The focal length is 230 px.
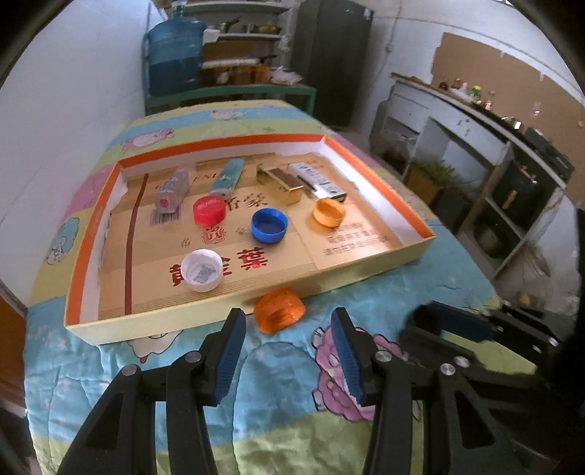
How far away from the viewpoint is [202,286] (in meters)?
0.141

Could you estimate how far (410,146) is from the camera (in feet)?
4.009

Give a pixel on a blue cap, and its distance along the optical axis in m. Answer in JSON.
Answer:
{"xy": [270, 225], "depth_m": 0.189}

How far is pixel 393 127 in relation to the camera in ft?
4.004

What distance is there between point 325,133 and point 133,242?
404mm

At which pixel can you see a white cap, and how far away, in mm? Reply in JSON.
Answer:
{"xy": [202, 269], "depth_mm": 154}

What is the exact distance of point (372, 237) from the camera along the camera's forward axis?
20.8cm

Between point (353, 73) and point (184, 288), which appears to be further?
point (353, 73)

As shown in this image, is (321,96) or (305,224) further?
(321,96)

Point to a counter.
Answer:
(494, 121)

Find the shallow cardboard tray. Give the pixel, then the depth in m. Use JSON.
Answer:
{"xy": [329, 270], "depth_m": 0.136}

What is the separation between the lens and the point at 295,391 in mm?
114

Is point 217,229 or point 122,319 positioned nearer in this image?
point 122,319

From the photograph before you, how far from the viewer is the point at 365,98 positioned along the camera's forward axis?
178.2 cm

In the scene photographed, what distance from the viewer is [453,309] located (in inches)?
4.75

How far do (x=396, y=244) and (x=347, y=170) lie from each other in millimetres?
125

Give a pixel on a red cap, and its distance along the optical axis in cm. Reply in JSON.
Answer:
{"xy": [209, 210], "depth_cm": 17.9}

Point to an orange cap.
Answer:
(280, 310)

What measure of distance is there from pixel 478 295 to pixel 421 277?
8.6 cm

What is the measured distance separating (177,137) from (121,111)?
33.0 centimetres

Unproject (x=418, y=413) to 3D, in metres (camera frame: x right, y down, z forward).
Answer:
(0.088, 0.107, 0.105)

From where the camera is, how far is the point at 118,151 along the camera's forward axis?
30.2 centimetres

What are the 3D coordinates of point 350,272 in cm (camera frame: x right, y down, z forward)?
(4.2, 1.1, 15.0)
